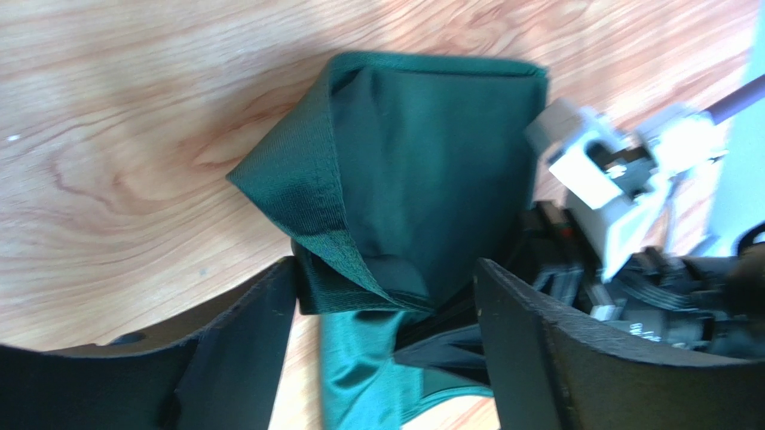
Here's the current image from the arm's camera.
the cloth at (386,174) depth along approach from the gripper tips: 70 millimetres.
